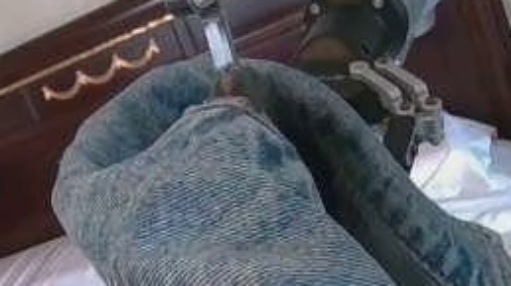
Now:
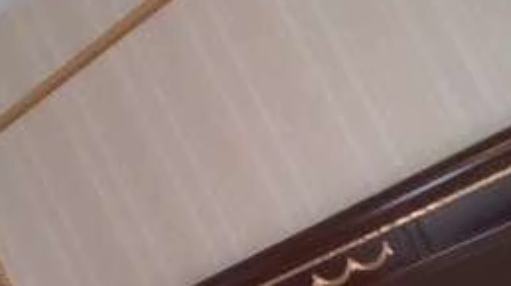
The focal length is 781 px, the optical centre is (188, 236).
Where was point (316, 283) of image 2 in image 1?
[80, 80]
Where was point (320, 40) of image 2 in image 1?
out of view
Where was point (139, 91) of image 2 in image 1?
out of view
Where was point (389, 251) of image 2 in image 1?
[155, 49]
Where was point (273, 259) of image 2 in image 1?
[35, 53]
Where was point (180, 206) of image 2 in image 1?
out of view
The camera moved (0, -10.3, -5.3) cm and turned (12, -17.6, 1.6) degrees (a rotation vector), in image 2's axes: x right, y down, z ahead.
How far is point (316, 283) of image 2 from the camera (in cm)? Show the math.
Match in image 1: (80, 80)
Lens distortion: small
With the camera's turn undone = (80, 80) rotated by (-12, 17.6, -1.6) degrees = (321, 246)
Parallax in y = 246 − 283 = -37 px
Pixels from centre = 246 − 236 = 10 px
Depth = (focal length × move down − pixels from centre × move ahead) ÷ parallax = (781 × (-10.3) − 10 × (-5.3)) ÷ (-37) = (-8044.3 − (-53)) ÷ (-37) = -7991.3 ÷ (-37) = 216.0 cm
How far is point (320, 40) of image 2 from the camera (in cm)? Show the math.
Match in image 1: out of view, so can't triangulate
Depth by eye ≈ 204.0 cm
